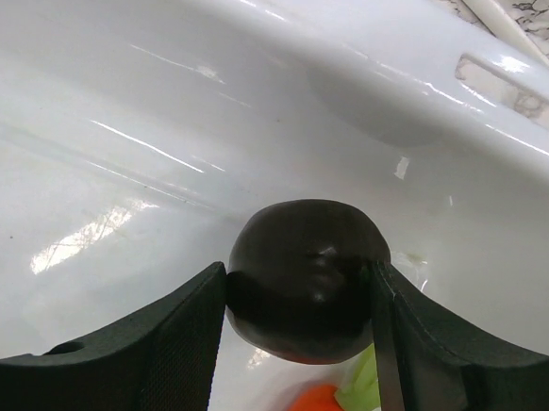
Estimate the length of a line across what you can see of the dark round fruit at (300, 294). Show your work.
Physical size ≈ 6.0 cm
Opposite edges: (286, 359), (322, 200)
Size in the image = sqrt((322 - 286)^2 + (359 - 200)^2) = 163 px
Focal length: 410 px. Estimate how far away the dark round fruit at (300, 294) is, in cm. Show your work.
Depth = focal length * physical size / size in the image = 410 * 6.0 / 163 = 15.1 cm
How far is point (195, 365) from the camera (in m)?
0.10
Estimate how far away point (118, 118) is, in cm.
20.3
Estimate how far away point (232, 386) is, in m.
0.22
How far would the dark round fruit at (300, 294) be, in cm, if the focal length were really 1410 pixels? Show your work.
Depth = focal length * physical size / size in the image = 1410 * 6.0 / 163 = 51.9 cm
